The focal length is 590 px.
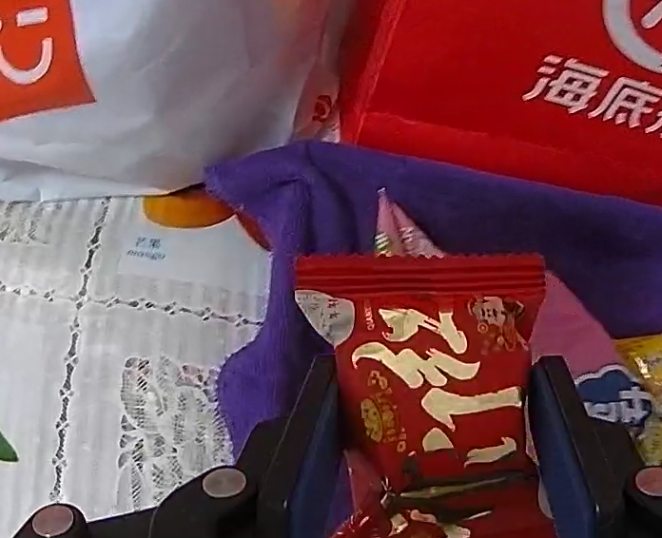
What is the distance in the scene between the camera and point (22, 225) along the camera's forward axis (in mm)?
241

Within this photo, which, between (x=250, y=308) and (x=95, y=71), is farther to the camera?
(x=250, y=308)

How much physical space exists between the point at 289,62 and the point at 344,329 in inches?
6.16

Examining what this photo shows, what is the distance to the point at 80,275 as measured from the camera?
23.6 cm

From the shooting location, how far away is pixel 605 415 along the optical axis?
0.167 m

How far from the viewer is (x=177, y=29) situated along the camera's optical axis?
168mm

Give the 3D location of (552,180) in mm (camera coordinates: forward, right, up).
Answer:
(273, 109, 44)

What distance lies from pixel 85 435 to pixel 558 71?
0.777 ft

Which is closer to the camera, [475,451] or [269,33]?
[475,451]

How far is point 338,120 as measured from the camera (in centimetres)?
30.0

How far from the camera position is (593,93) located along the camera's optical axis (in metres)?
0.224

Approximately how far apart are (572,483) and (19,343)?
21.4cm

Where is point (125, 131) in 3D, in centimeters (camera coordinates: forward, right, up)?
(20.0, -7.6, 4.8)

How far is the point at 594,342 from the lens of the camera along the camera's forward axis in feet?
0.587

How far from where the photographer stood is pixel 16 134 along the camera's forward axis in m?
0.189

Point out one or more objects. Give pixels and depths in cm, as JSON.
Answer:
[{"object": "purple cloth", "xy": [649, 265], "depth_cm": 28.7}, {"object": "red snack packet", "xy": [433, 399], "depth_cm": 10.3}]

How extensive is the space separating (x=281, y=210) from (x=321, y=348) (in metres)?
0.058

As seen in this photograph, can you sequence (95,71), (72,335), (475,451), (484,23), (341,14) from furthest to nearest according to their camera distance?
(341,14)
(72,335)
(484,23)
(95,71)
(475,451)
